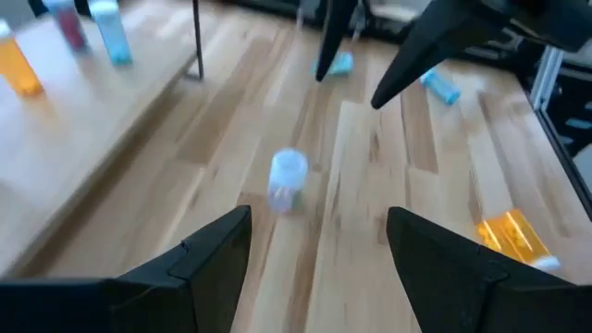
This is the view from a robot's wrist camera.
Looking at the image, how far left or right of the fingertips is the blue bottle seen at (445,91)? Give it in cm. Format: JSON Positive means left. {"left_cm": -21.6}
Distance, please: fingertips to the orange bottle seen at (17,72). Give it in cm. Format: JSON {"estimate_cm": 33.8}
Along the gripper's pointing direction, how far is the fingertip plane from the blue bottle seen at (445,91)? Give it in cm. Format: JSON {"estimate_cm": 37.7}
